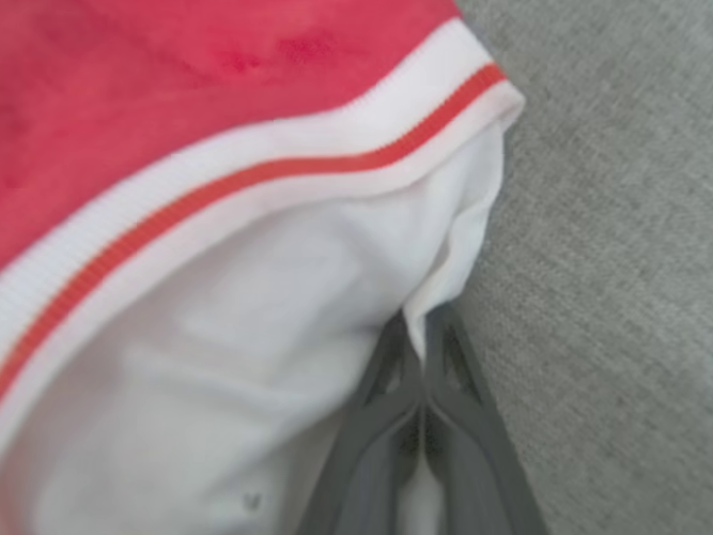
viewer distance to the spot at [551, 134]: 103 mm.
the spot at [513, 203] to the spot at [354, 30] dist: 45 mm.
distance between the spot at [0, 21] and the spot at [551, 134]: 106 mm.
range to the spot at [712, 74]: 106 mm.
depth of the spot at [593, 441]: 100 mm.
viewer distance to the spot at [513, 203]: 102 mm.
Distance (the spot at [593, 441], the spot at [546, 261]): 36 mm.
